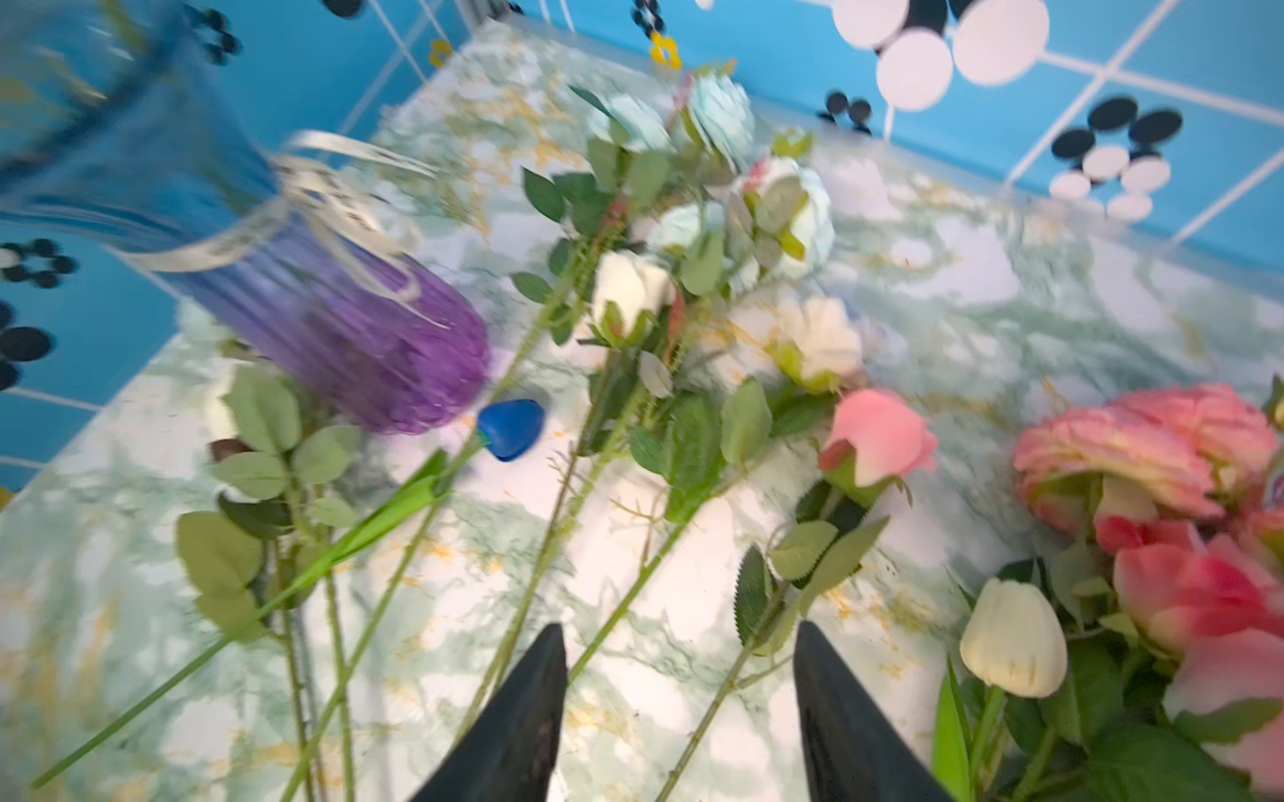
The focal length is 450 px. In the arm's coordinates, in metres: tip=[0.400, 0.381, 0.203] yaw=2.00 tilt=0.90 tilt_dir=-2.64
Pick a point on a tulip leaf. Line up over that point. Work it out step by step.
Tulip leaf: at (1143, 764)
Going straight down, the gripper lands at: (694, 627)
Gap right in the image ~ 0.174 m
Gap up in the image ~ -0.042 m
Image right, in the arm's axes = (cos(yaw), sin(yaw)) = (cos(2.00), sin(2.00)) = (-0.416, 0.909)
Image up, in the arm's axes = (-sin(yaw), cos(yaw)) = (-0.909, -0.416)
Move = gap right * image right + gap up * image up = 0.174 * (-0.416, 0.909) + (-0.042) * (-0.909, -0.416) = (-0.034, 0.176) m
Goal = tip + move = (0.400, 0.381) + (-0.034, 0.176) = (0.366, 0.557) m
Distance to move = sqrt((-0.034)**2 + 0.176**2) = 0.179 m
Lined up to begin with (within 0.02 m)? 0.179 >= 0.02, so no
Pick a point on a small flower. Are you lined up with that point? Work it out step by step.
Small flower: at (1014, 649)
Going straight down, the gripper lands at: (694, 627)
Gap right in the image ~ 0.138 m
Gap up in the image ~ -0.006 m
Image right, in the arm's axes = (cos(yaw), sin(yaw)) = (cos(2.00), sin(2.00)) = (-0.416, 0.909)
Image up, in the arm's axes = (-sin(yaw), cos(yaw)) = (-0.909, -0.416)
Move = gap right * image right + gap up * image up = 0.138 * (-0.416, 0.909) + (-0.006) * (-0.909, -0.416) = (-0.052, 0.128) m
Goal = tip + move = (0.400, 0.381) + (-0.052, 0.128) = (0.348, 0.509) m
Distance to move = sqrt((-0.052)**2 + 0.128**2) = 0.138 m
Lined up (within 0.02 m)? 0.138 >= 0.02, so no
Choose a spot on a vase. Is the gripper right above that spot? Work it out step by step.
Vase: at (144, 174)
Going straight down, the gripper lands at: (694, 627)
Gap right in the image ~ -0.174 m
Gap up in the image ~ 0.127 m
Image right, in the arm's axes = (cos(yaw), sin(yaw)) = (cos(2.00), sin(2.00)) = (-0.416, 0.909)
Image up, in the arm's axes = (-sin(yaw), cos(yaw)) = (-0.909, -0.416)
Move = gap right * image right + gap up * image up = -0.174 * (-0.416, 0.909) + 0.127 * (-0.909, -0.416) = (-0.043, -0.211) m
Goal = tip + move = (0.400, 0.381) + (-0.043, -0.211) = (0.357, 0.170) m
Distance to move = sqrt((-0.043)**2 + (-0.211)**2) = 0.215 m
Lined up (within 0.02 m)? 0.215 >= 0.02, so no
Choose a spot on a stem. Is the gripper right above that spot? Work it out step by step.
Stem: at (1040, 758)
Going straight down, the gripper lands at: (694, 627)
Gap right in the image ~ 0.158 m
Gap up in the image ~ -0.049 m
Image right, in the arm's axes = (cos(yaw), sin(yaw)) = (cos(2.00), sin(2.00)) = (-0.416, 0.909)
Image up, in the arm's axes = (-sin(yaw), cos(yaw)) = (-0.909, -0.416)
Move = gap right * image right + gap up * image up = 0.158 * (-0.416, 0.909) + (-0.049) * (-0.909, -0.416) = (-0.021, 0.164) m
Goal = tip + move = (0.400, 0.381) + (-0.021, 0.164) = (0.379, 0.545) m
Distance to move = sqrt((-0.021)**2 + 0.164**2) = 0.165 m
Lined up (within 0.02 m)? 0.165 >= 0.02, so no
